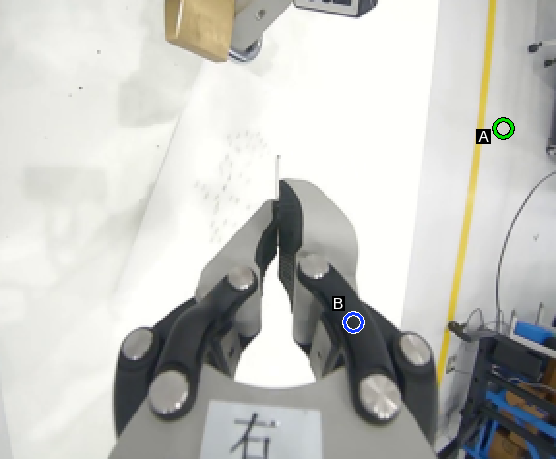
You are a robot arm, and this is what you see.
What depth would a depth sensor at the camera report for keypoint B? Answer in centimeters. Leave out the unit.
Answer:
7.3
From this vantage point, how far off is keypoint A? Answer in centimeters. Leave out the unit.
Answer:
200.7
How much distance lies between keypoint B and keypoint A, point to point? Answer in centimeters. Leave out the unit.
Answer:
263.9
